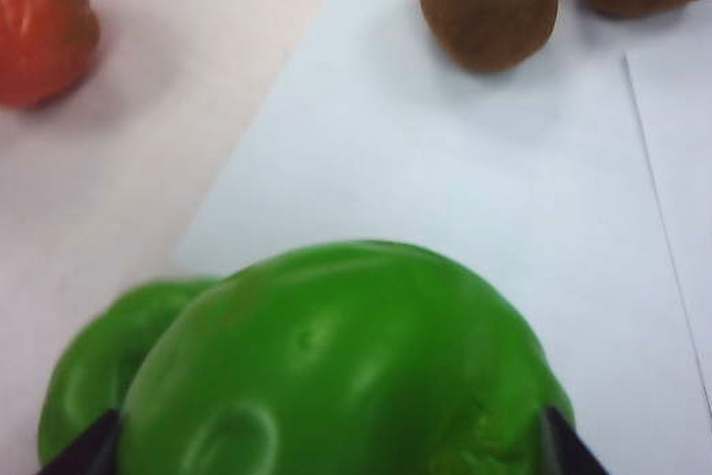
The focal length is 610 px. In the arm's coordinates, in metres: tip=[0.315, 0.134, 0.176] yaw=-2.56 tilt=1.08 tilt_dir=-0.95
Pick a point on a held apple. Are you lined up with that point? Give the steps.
Held apple: pixel (341, 383)
Going straight down, the gripper lands at: (331, 418)
Offset right in the image ≈ 0.003 m
Offset up in the image ≈ 0.001 m
Image right, in the arm's axes = (cos(yaw), sin(yaw)) = (cos(-2.56), sin(-2.56)) = (-0.836, -0.549)
Image up, in the arm's axes = (-sin(yaw), cos(yaw)) = (0.549, -0.836)
Move = offset right × image right + offset up × image up = 0.003 × (-0.836, -0.549) + 0.001 × (0.549, -0.836) = (-0.002, -0.002) m
Target = tip + move = (0.315, 0.134) + (-0.002, -0.002) = (0.313, 0.132) m
Length of the move = √((-0.002)² + (-0.002)²) = 0.003 m
Lined up (within 0.02 m)? 0.003 < 0.02, so yes
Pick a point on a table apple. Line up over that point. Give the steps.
Table apple: pixel (96, 364)
Going straight down, the gripper lands at: (331, 418)
Offset right in the image ≈ -0.083 m
Offset up in the image ≈ 0.026 m
Image right, in the arm's axes = (cos(yaw), sin(yaw)) = (cos(-2.56), sin(-2.56)) = (-0.836, -0.549)
Image up, in the arm's axes = (-sin(yaw), cos(yaw)) = (0.549, -0.836)
Move = offset right × image right + offset up × image up = -0.083 × (-0.836, -0.549) + 0.026 × (0.549, -0.836) = (0.084, 0.024) m
Target = tip + move = (0.315, 0.134) + (0.084, 0.024) = (0.399, 0.158) m
Length of the move = √(0.084² + 0.024²) = 0.087 m
Lined up before the move (within 0.02 m)? 0.087 ≥ 0.02, so no
